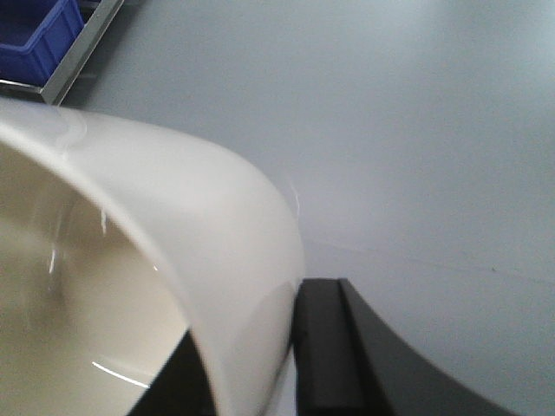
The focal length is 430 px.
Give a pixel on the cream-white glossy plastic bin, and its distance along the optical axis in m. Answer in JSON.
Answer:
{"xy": [174, 199], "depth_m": 0.087}

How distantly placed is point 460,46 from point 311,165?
63.5cm

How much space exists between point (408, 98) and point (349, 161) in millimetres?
268

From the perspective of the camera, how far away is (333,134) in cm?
117.5

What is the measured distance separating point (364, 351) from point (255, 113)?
3.347 ft

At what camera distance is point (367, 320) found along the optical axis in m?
0.10

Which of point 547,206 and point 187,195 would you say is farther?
point 547,206

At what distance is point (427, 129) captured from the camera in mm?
1348

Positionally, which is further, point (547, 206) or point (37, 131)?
point (547, 206)

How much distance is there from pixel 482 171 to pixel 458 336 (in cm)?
128.4

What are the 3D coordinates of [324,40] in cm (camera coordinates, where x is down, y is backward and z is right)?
(-43.2, -120.9, 13.4)

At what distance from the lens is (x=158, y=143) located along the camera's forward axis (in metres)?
0.11

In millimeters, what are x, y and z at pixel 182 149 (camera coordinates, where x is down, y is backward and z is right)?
(-12, -113, -25)

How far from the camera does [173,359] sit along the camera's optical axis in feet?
0.27

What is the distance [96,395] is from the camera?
0.538 feet

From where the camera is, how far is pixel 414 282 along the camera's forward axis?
3.590 feet

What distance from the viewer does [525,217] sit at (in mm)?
1897

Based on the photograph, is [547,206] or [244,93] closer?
[244,93]
